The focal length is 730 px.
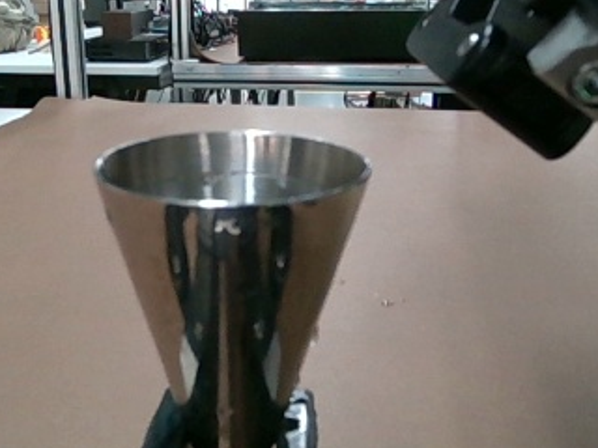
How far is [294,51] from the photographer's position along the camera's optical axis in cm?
173.8

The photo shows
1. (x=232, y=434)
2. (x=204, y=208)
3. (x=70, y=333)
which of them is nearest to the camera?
(x=204, y=208)

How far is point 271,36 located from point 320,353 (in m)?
1.410

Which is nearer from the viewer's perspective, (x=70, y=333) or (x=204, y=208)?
(x=204, y=208)

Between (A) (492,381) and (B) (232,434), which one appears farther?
(A) (492,381)

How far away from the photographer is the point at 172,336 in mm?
109

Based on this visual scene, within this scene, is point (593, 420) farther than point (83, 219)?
No

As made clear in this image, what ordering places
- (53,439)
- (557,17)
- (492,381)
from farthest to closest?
(492,381)
(53,439)
(557,17)

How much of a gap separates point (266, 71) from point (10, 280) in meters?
1.259

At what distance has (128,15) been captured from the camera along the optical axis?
1.871m

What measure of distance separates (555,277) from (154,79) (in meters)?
1.390

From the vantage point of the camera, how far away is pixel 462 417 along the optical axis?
36.0 centimetres

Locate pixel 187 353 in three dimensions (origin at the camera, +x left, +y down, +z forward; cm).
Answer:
(1.7, 1.9, 10.9)

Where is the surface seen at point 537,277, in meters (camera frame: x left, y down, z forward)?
(-0.169, 0.037, 0.522)

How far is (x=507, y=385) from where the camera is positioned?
1.271ft

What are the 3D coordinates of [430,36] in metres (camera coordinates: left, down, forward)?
(-0.043, -0.062, 0.236)

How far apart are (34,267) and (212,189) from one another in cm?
44.1

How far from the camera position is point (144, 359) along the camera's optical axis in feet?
1.340

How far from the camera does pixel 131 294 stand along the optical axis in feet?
1.615

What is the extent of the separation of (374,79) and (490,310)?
1279mm

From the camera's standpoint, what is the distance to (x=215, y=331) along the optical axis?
105 millimetres

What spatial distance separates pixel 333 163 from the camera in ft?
0.414

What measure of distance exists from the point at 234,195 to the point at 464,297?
38.2cm
